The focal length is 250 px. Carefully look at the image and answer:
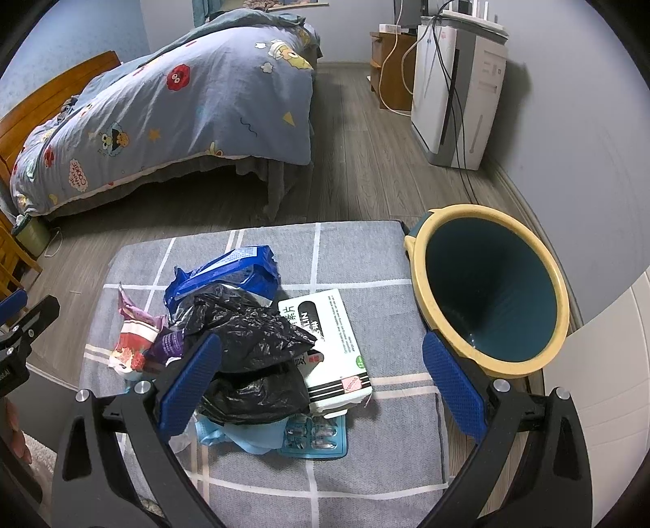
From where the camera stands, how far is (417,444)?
187mm

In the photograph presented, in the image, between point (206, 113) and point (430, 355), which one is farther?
point (206, 113)

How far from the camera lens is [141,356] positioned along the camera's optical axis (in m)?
0.22

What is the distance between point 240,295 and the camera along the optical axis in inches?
10.36

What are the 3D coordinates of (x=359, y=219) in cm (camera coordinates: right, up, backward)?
(10.8, 13.3, -69.7)

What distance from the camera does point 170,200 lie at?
82.3cm

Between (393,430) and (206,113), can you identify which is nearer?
(393,430)

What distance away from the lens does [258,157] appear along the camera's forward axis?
0.57 metres

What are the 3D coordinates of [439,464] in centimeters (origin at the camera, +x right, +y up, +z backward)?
(11.8, -19.8, -16.9)

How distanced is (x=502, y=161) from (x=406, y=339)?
90.8cm

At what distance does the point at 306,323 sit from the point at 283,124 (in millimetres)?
472

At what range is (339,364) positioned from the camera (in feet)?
0.73

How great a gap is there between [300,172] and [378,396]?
0.71 m

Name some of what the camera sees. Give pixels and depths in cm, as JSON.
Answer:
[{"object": "black plastic bag", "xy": [251, 337], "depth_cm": 21.3}, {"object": "pill blister", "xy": [315, 441], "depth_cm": 19.5}, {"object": "white medicine box", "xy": [332, 345], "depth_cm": 23.7}]

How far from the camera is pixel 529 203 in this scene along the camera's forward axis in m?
0.60

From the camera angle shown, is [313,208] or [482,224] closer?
[482,224]

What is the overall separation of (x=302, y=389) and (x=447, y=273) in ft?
1.21

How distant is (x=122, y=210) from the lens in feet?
2.75
